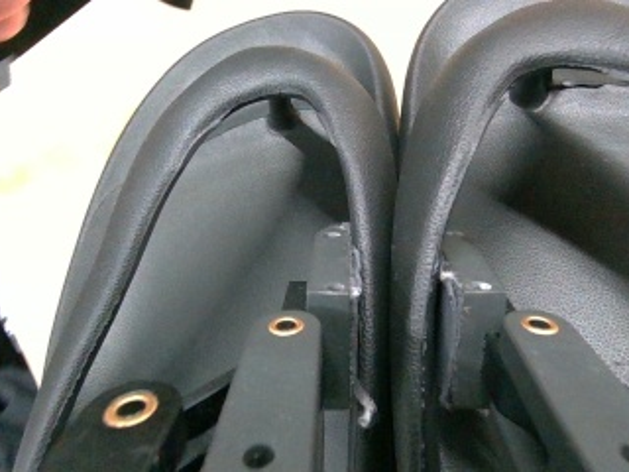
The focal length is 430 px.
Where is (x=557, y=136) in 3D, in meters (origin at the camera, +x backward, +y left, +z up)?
(-0.135, -0.081, 0.033)

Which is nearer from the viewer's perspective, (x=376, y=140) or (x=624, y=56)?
(x=624, y=56)

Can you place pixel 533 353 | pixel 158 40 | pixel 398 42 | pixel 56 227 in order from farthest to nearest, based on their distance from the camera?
pixel 158 40
pixel 56 227
pixel 398 42
pixel 533 353

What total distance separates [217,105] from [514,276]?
0.326 feet

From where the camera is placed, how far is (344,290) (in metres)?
0.08

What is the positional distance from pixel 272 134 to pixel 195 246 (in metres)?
0.06

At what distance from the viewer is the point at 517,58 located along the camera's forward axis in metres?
0.08

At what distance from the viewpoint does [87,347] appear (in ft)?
0.49

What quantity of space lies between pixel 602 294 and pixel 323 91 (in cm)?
9.1

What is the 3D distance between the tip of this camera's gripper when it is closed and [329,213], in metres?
0.05

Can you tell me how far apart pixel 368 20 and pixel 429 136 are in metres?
0.21

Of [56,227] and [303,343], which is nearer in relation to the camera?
[303,343]

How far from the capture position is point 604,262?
0.361 ft

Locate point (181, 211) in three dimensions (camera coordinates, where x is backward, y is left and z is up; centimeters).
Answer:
(-18.2, 5.4, 1.0)

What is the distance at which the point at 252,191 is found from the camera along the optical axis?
175 mm

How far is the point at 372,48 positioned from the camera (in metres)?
0.17

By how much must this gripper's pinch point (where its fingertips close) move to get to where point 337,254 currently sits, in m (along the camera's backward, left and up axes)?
(0.017, 0.014, 0.002)

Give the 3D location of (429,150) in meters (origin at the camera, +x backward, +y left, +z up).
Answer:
(-0.090, -0.025, 0.018)

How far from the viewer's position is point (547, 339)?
6.8 cm

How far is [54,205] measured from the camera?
0.939 feet

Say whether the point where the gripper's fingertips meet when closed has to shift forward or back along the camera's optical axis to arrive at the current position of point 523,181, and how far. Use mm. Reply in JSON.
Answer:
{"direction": "forward", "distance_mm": 20}

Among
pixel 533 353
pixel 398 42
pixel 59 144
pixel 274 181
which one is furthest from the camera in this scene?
pixel 59 144

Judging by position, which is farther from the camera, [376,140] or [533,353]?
[376,140]

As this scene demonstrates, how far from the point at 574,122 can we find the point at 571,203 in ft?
0.10

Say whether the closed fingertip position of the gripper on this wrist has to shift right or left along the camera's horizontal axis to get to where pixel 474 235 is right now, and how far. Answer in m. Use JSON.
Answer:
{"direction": "right", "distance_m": 0.030}

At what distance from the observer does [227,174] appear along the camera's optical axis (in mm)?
181

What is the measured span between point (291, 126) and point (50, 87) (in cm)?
28.3
